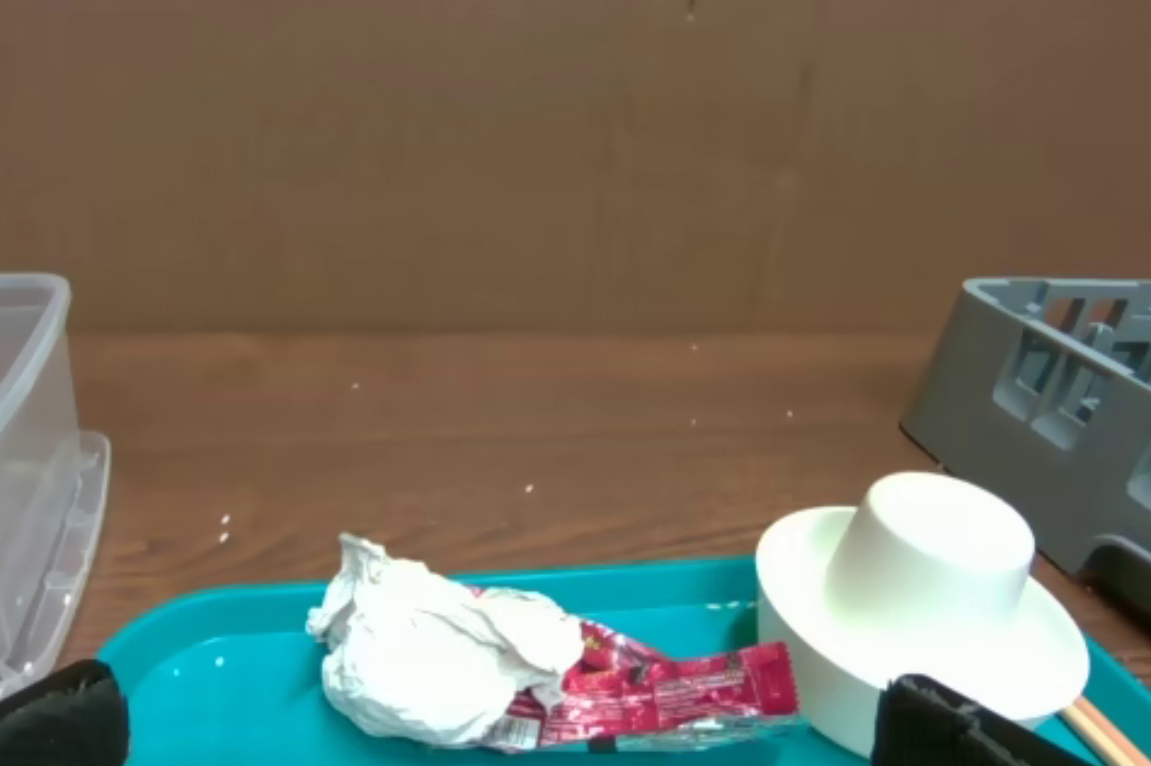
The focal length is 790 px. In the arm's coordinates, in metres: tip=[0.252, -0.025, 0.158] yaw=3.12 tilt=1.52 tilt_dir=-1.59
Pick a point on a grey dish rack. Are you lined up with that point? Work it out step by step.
Grey dish rack: pixel (1096, 398)
Spot straight below the gripper: below the image
Gap right in the image: about 0.314 m
Gap up in the image: about 0.296 m
Image right, in the arm's axes = (cos(yaw), sin(yaw)) = (cos(3.12), sin(3.12)) = (-1.000, 0.022)
Image up, in the arm's axes = (-sin(yaw), cos(yaw)) = (-0.022, -1.000)
Move = gap right * image right + gap up * image up = 0.314 * (-1.000, 0.022) + 0.296 * (-0.022, -1.000) = (-0.321, -0.289) m
New position = tip + move = (0.252, -0.025) + (-0.321, -0.289) = (-0.069, -0.314) m
Length of the move = sqrt((-0.321)^2 + (-0.289)^2) = 0.432 m
Lined up (within 0.02 m)? 0.432 >= 0.02, so no
